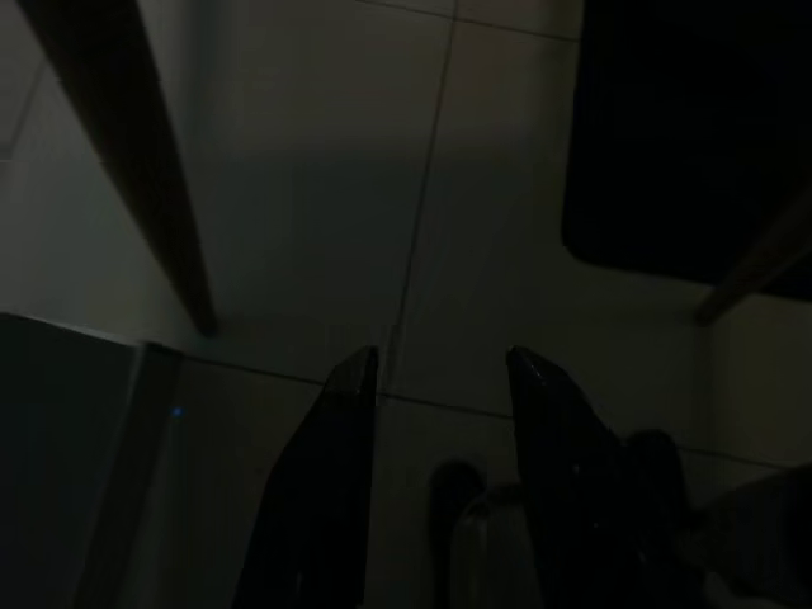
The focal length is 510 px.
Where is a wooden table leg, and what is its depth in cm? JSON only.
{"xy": [784, 244], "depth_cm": 47.4}
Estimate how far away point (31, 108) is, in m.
0.714
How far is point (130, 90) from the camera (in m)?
0.264
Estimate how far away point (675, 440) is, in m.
0.664
